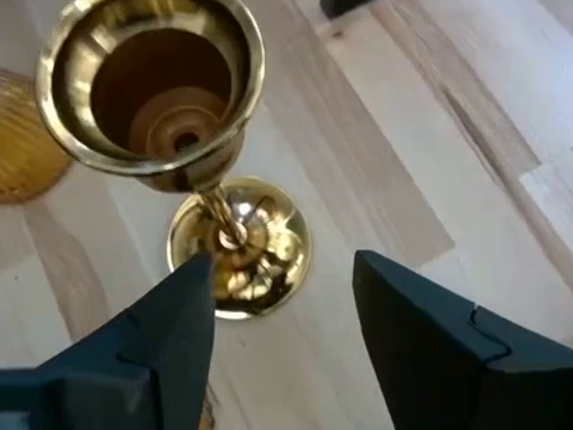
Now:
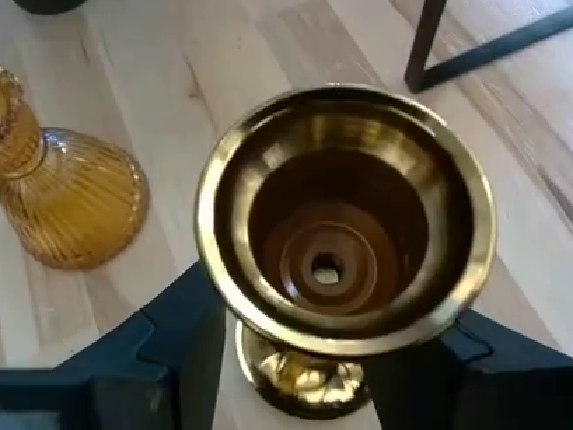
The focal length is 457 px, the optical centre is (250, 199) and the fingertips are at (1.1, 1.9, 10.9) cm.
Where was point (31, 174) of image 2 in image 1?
out of view
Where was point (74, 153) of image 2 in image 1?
out of view
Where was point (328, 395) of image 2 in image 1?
[256, 291]
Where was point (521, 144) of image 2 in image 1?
[427, 63]
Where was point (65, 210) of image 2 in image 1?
out of view
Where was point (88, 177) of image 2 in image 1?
[17, 111]
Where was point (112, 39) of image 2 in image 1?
out of view
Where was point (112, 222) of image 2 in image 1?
[45, 155]
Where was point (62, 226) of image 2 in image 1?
out of view
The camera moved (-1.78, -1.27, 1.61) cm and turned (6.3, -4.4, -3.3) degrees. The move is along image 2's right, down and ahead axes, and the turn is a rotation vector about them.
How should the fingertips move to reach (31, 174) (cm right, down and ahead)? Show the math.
Same point in image 1: out of view, so can't triangulate
Estimated depth ≈ 17.9 cm
Right of the camera = (x - centre x) · depth / focal length = (31 - 250) · 17.9 / 457 = -8.6 cm
Down from the camera = (y - centre y) · depth / focal length = (174 - 199) · 17.9 / 457 = -1.0 cm
Offset = (right, down, depth) - fingertips = (-8.6, -1.0, 17.9) - (1.1, 1.9, 10.9) = (-9.7, -2.9, 7.0) cm
If I closed now, would that point be between the fingertips? no
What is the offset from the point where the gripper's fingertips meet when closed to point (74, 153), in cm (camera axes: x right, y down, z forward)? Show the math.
Same point in image 1: out of view, so can't triangulate
Estimated depth ≈ 19.8 cm
Right of the camera = (x - centre x) · depth / focal length = (74 - 250) · 19.8 / 457 = -7.6 cm
Down from the camera = (y - centre y) · depth / focal length = (153 - 199) · 19.8 / 457 = -2.0 cm
Offset = (right, down, depth) - fingertips = (-7.6, -2.0, 19.8) - (1.1, 1.9, 10.9) = (-8.7, -3.9, 8.9) cm
If I closed now, would that point be between the fingertips? no
